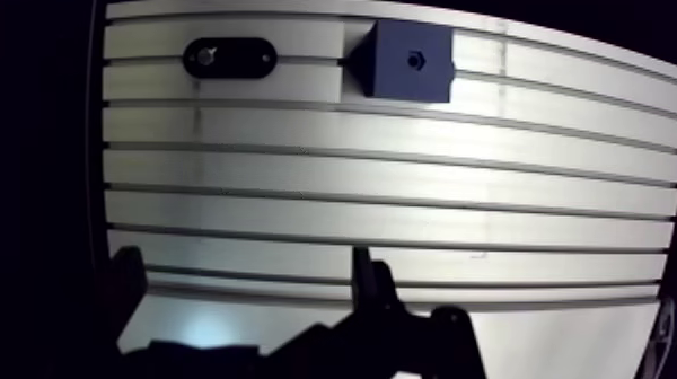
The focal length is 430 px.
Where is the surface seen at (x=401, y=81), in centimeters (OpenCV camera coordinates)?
(5.9, -10.1, 39.5)

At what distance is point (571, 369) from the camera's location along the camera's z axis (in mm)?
530

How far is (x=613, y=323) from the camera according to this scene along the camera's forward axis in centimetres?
51.9

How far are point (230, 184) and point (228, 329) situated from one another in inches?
7.01

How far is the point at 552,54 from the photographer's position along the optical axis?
460 mm

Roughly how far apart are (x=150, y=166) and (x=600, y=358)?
0.679 m

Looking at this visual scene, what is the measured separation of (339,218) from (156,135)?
231mm

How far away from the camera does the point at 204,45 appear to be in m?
0.437

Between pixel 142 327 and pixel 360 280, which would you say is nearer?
pixel 360 280

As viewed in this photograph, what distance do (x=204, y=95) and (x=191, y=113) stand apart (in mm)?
25

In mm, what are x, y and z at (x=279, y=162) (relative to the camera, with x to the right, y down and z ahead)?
(-65, -29, 474)

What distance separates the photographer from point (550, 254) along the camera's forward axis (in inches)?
19.91

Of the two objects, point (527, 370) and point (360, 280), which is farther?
point (527, 370)

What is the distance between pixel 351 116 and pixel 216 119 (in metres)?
0.149

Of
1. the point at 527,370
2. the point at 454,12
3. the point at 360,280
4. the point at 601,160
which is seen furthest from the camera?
the point at 527,370

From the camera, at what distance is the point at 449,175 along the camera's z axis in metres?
0.483

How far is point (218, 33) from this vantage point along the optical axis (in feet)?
1.461

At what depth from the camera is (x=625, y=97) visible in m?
0.471

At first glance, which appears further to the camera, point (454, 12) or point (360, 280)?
point (454, 12)

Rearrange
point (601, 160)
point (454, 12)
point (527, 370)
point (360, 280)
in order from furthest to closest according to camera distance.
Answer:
point (527, 370) → point (601, 160) → point (454, 12) → point (360, 280)

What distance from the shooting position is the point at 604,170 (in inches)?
19.21

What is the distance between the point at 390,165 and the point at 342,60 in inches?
5.03

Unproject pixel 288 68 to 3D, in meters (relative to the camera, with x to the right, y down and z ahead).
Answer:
(-0.054, -0.132, 0.456)
